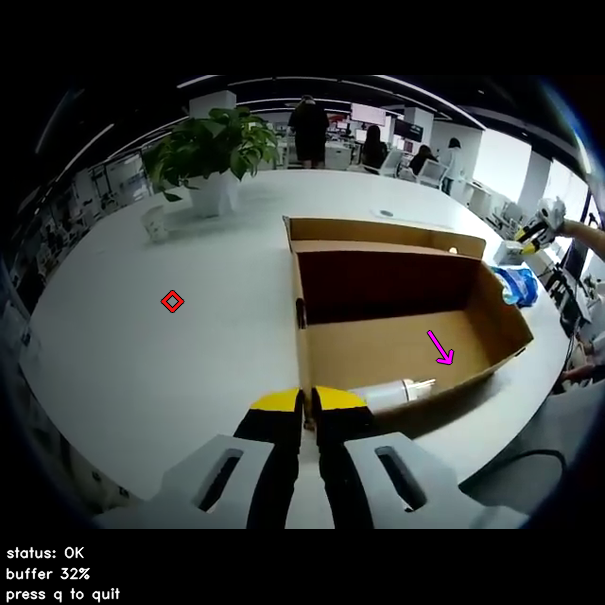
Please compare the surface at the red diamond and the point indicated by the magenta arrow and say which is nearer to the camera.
point indicated by the magenta arrow
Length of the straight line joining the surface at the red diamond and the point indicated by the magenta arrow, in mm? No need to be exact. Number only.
417
